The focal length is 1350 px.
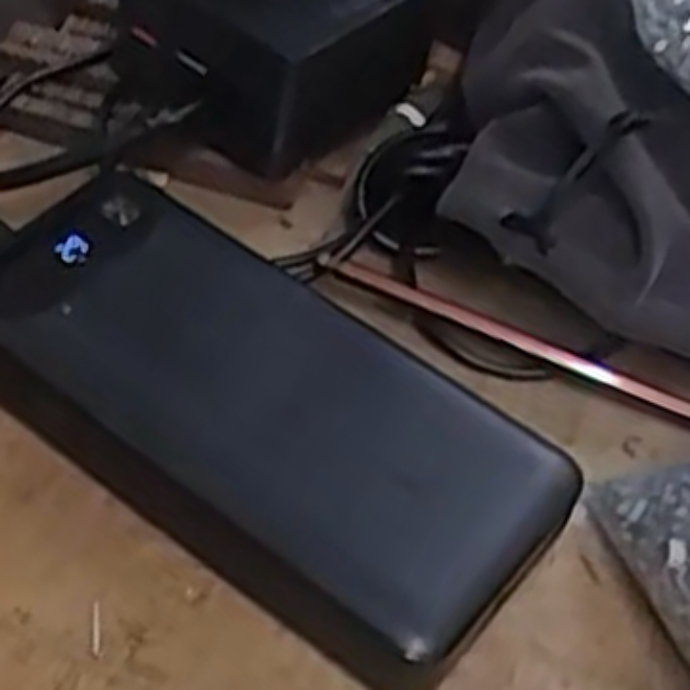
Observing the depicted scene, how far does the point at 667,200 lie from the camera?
0.380m

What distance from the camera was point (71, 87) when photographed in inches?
16.69

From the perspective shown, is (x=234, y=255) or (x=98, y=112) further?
(x=98, y=112)

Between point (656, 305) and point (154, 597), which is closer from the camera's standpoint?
point (154, 597)

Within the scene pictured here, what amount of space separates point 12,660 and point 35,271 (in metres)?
0.102

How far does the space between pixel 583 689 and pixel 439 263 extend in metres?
0.131

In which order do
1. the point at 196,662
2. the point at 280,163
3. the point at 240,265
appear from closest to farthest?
the point at 196,662
the point at 240,265
the point at 280,163

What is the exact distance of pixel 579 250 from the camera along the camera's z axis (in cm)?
36.7

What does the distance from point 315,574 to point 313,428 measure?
3.6cm

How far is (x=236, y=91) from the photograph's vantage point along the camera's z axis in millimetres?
393

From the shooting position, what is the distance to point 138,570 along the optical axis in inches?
12.58

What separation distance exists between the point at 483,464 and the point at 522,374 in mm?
66

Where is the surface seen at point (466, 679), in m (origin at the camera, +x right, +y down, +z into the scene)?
(0.027, 0.076, 0.314)

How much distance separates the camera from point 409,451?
1.050ft

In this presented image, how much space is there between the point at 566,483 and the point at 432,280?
0.303ft

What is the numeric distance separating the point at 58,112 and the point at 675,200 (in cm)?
18.9

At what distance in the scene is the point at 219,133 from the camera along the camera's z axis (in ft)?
1.346

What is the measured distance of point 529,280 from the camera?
376 mm

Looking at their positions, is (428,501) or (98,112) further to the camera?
(98,112)

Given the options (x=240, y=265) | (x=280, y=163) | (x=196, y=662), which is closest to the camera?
(x=196, y=662)

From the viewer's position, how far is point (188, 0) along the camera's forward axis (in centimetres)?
39.6

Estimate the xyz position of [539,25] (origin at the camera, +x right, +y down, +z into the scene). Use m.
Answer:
(0.057, -0.094, 0.406)

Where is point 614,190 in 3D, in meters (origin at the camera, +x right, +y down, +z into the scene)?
(0.072, -0.042, 0.376)
